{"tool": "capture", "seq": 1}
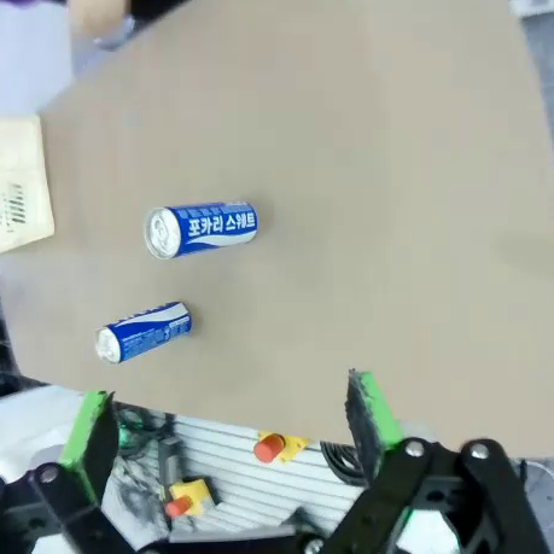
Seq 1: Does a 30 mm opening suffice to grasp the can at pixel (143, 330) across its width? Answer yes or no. no
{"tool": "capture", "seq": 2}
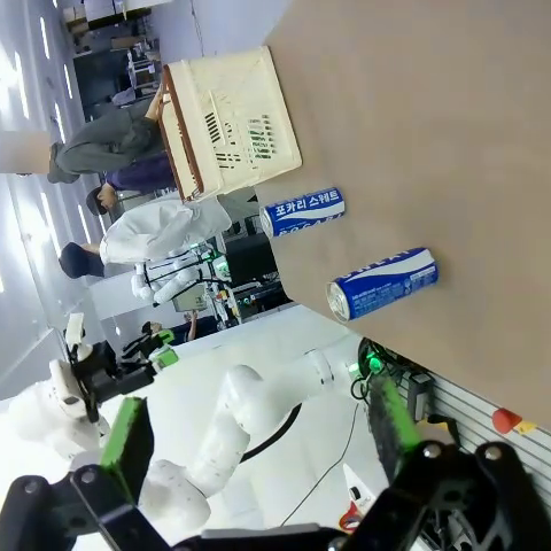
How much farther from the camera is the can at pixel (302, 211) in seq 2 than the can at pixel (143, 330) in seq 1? 97 mm
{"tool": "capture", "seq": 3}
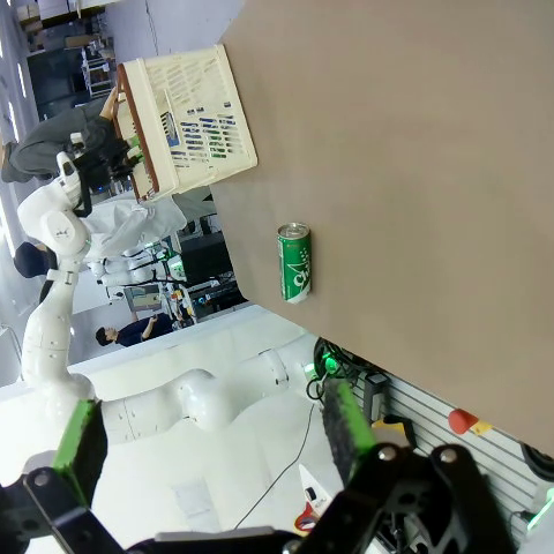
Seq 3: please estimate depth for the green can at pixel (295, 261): approx. 667 mm
